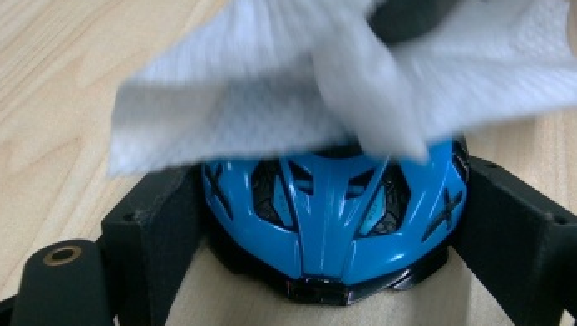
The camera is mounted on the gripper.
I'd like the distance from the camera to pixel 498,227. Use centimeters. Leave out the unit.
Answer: 7.1
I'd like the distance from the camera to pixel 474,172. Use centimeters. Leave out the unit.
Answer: 7.9
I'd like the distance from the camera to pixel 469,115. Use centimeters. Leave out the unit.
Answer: 7.8
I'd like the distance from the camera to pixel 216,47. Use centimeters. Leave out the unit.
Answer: 6.4
